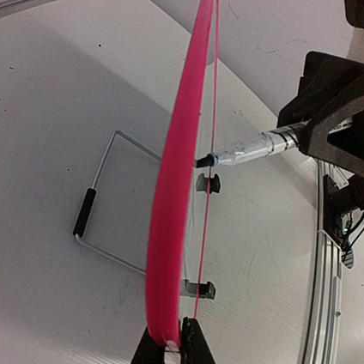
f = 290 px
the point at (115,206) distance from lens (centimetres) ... 32
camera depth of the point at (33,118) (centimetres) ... 31
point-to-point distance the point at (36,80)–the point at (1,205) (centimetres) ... 18
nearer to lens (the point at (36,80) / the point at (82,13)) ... point at (36,80)
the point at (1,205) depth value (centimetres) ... 24
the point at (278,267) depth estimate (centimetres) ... 45
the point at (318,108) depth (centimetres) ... 14
